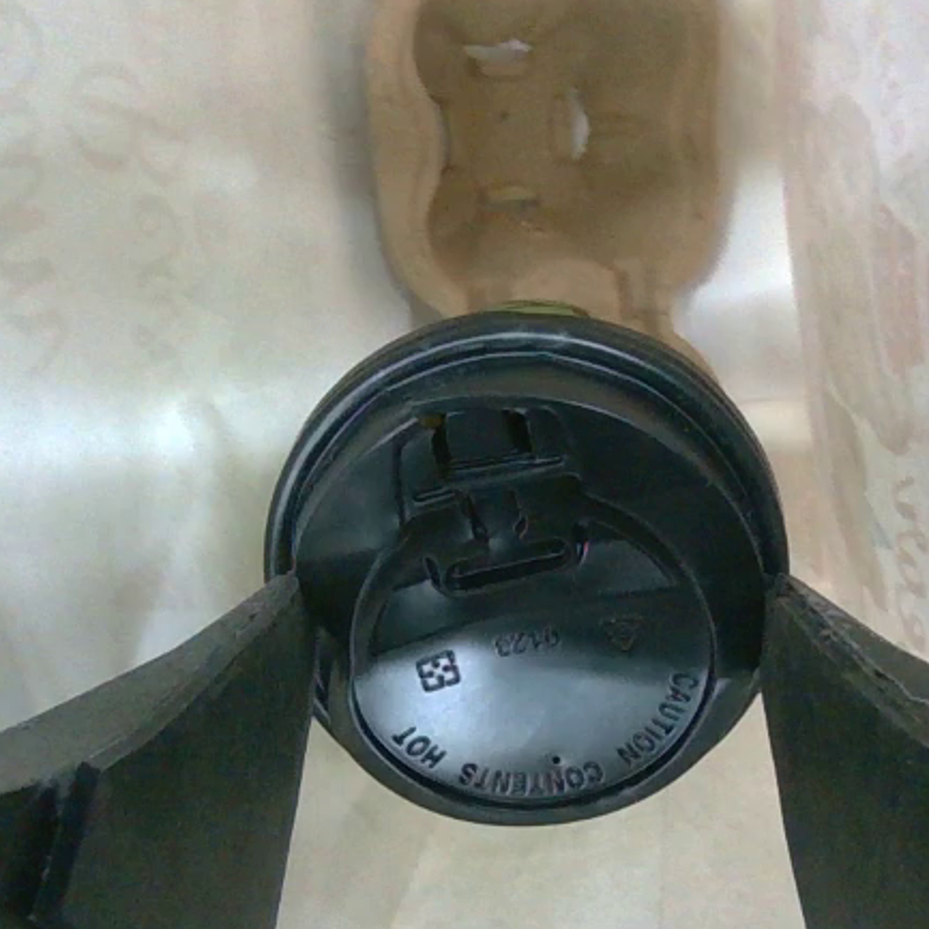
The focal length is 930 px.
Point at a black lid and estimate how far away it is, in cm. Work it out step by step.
Position in the image: (524, 518)
Edge pixels: (445, 323), (623, 804)
Size in pixels = √((623 − 445)² + (804 − 323)²) = 513 px
True size ≈ 8.2 cm
Distance from the camera = focal length × true size ÷ size in pixels = 930 × 8.2 ÷ 513 = 14.9 cm
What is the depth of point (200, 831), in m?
0.094
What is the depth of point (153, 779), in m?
0.082
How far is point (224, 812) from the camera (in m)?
0.100
